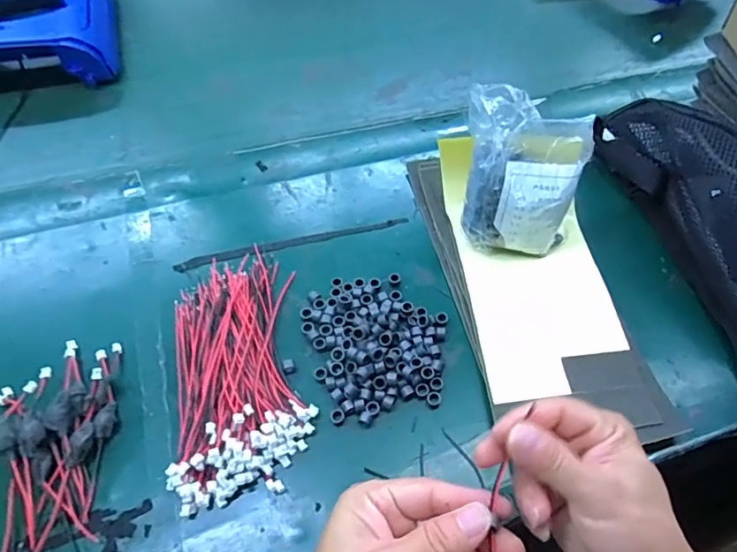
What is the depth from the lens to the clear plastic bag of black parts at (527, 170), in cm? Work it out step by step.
Edges: (518, 87), (518, 253)
Physical size across the view ~ 13.8 cm
Size in the image = 253 - 87 = 166 px
Focal length ~ 520 px
Depth = focal length * physical size / size in the image = 520 * 13.8 / 166 = 43.2 cm
